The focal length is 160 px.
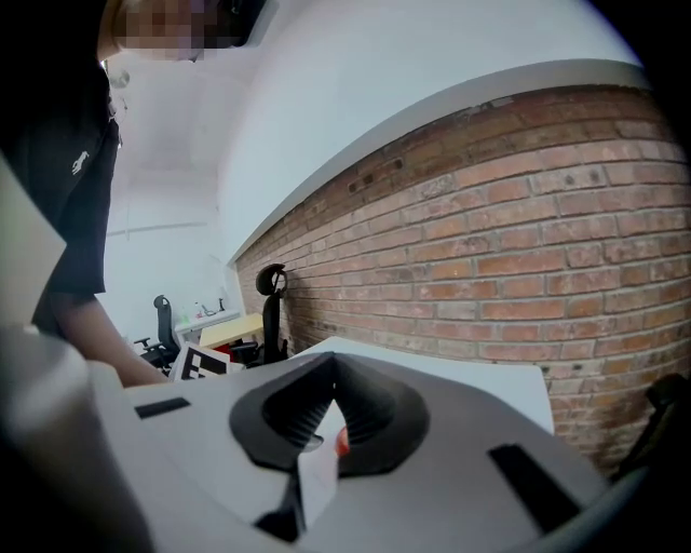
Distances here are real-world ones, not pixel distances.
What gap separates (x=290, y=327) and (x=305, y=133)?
110.1 cm

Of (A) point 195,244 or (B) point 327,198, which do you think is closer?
(B) point 327,198

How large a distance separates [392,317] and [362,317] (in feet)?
0.44

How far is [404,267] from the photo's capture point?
481 mm

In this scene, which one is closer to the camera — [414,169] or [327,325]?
[414,169]

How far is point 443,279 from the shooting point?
0.41 meters

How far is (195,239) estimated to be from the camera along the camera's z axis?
1.80 meters

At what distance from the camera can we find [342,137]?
1.273ft

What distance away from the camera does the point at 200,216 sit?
1.84m

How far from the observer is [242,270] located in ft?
6.03

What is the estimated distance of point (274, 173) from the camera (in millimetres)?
677

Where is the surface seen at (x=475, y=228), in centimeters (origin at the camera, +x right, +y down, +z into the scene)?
(31.9, -11.3, 32.9)

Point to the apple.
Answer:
(341,441)

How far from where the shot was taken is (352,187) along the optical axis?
21.97 inches

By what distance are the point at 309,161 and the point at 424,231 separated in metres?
0.45

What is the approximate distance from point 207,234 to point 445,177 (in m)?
2.77

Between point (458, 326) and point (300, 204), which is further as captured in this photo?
point (300, 204)

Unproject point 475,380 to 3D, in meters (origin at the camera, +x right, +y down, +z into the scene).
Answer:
(0.320, 0.261, 0.294)
